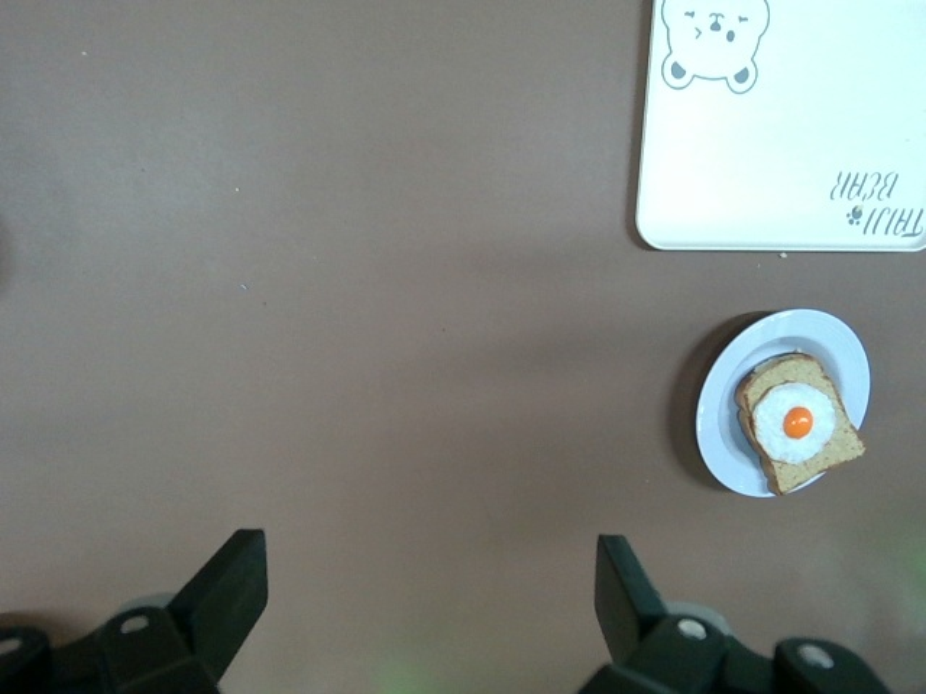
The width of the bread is 11.1cm.
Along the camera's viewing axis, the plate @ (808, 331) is 60.2cm out.
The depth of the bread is 61.4cm.
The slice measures 11.1cm across.
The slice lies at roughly 61.2cm from the camera.
